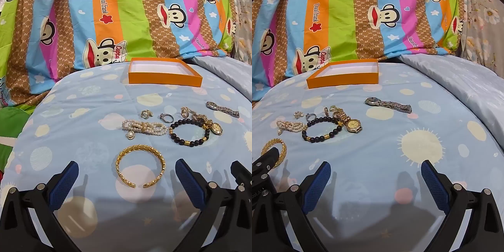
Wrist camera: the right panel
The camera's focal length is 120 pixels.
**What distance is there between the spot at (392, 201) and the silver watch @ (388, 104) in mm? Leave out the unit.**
165

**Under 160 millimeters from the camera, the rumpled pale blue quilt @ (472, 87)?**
No.

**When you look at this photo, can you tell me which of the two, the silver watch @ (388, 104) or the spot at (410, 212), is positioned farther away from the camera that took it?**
silver watch @ (388, 104)

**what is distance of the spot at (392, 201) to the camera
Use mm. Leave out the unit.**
105

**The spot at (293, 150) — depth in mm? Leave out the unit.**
147

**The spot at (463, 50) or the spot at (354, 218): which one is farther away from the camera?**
spot at (463, 50)

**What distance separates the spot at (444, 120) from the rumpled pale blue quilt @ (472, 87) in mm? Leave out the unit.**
219

